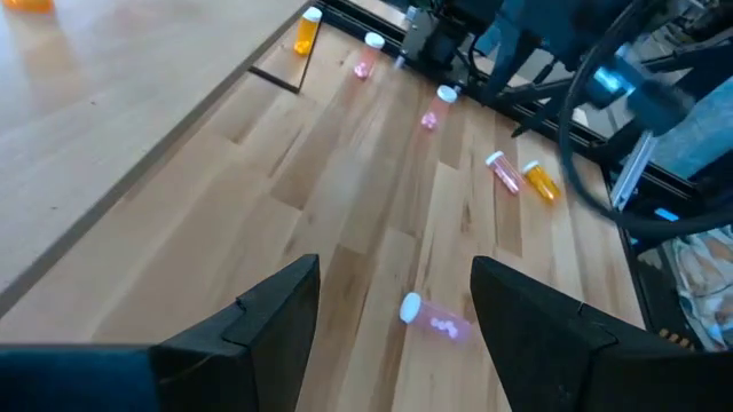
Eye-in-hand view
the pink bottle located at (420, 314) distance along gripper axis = 20 cm
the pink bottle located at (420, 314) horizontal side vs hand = right
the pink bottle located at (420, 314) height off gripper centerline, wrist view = 16 cm down
